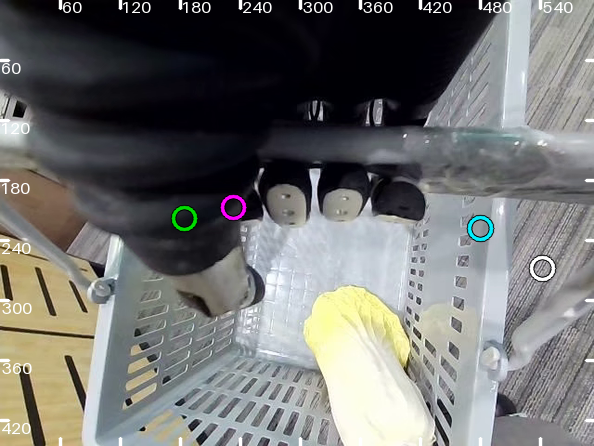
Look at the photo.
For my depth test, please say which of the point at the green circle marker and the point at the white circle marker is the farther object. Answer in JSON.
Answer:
{"estimate": "point at the white circle marker"}
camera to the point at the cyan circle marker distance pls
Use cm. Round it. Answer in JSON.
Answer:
{"estimate_cm": 16}
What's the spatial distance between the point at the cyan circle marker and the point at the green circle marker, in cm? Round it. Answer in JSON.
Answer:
{"estimate_cm": 17}
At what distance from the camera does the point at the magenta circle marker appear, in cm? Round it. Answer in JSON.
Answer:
{"estimate_cm": 7}
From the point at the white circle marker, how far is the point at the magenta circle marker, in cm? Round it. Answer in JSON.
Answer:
{"estimate_cm": 69}
